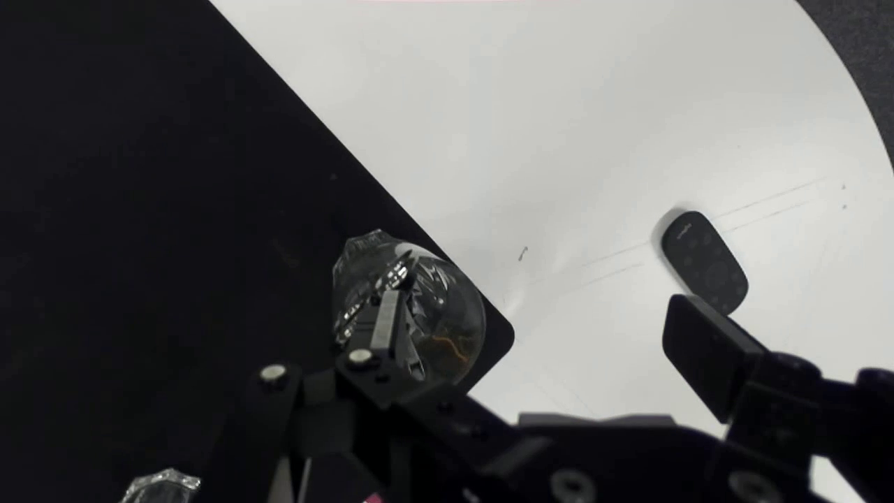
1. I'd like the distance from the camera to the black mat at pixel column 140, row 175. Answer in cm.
I'd estimate 31.8 centimeters.
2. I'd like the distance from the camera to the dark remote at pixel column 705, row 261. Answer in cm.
I'd estimate 47.0 centimeters.
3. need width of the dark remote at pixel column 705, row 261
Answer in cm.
I'd say 5.8 centimeters.
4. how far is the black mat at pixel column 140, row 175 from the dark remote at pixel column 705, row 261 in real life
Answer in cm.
Around 46.0 centimeters, point to point.
